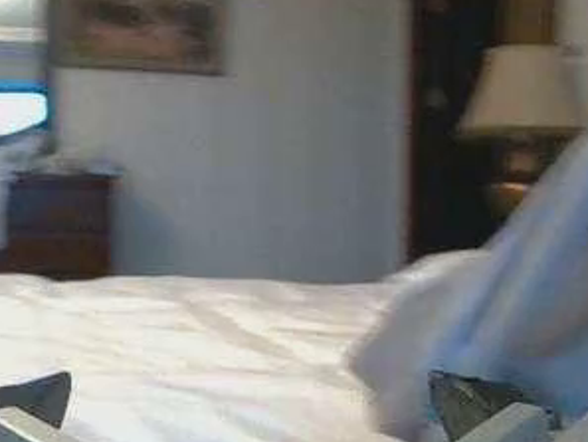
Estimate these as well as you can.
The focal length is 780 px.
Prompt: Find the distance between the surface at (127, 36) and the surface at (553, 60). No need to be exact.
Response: Around 189 centimetres.

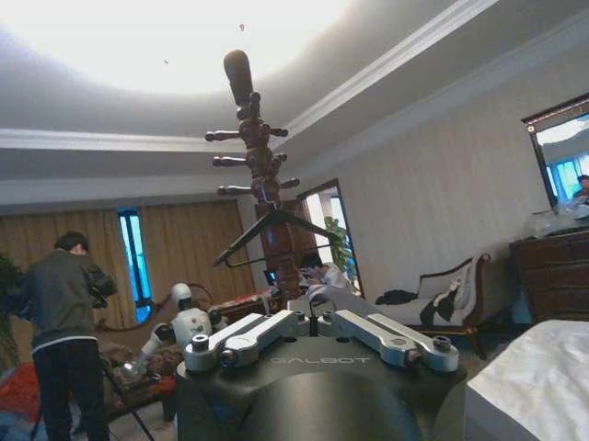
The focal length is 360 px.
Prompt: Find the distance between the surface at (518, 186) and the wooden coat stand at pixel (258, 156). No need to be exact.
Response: Around 305 centimetres.

